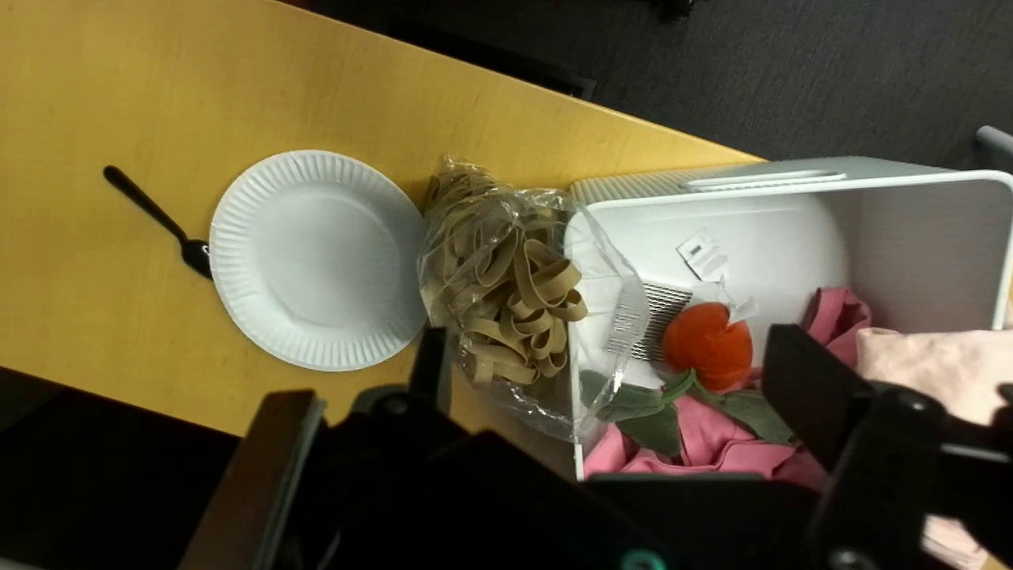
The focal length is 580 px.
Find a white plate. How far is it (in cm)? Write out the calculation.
Position in the image: (319, 256)
Opposite edges: (313, 151), (319, 371)
Apparent size = √((319 − 313)² + (371 − 151)²) = 220 px
True size ≈ 22.4 cm
Depth = focal length × true size / apparent size = 580 × 22.4 / 220 = 59.1 cm
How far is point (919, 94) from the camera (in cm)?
119.9
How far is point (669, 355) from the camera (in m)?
0.517
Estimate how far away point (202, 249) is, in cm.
58.4
